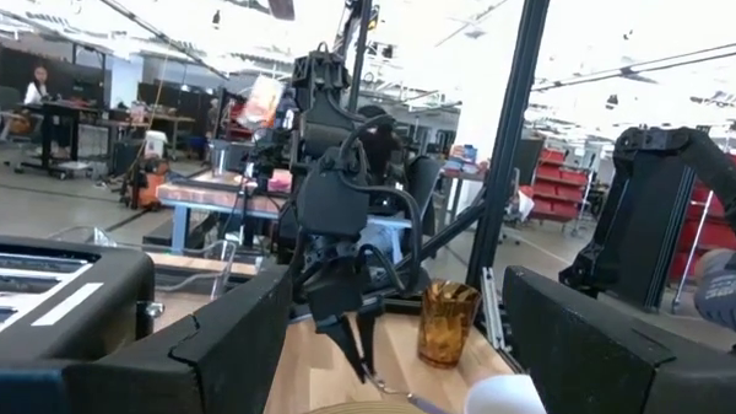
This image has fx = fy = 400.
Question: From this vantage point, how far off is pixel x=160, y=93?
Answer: 4.728 meters.

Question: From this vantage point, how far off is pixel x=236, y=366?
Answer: 0.069 meters.

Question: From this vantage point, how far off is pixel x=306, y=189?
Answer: 0.341 meters.

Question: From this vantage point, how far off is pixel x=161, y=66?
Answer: 4.737 meters.

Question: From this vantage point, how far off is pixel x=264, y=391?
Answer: 0.085 meters.

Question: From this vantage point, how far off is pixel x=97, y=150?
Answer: 4.971 meters.

